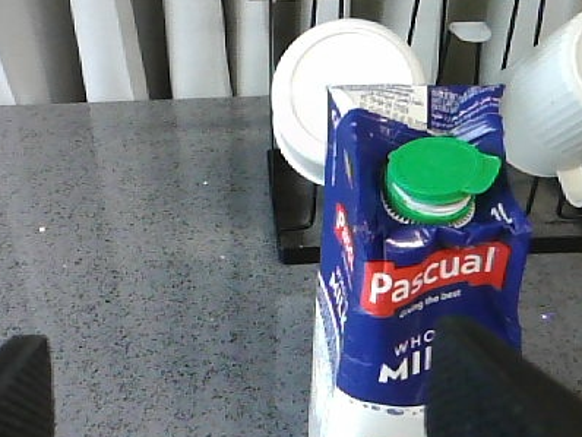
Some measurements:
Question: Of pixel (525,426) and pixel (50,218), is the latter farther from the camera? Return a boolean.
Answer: True

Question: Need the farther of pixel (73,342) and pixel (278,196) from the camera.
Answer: pixel (278,196)

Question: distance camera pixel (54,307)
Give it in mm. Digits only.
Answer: 453

